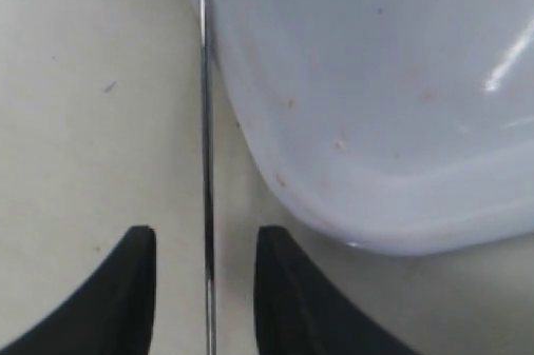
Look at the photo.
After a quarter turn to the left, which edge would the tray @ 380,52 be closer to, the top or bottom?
Top.

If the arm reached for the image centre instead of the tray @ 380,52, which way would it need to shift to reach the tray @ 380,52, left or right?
Right.

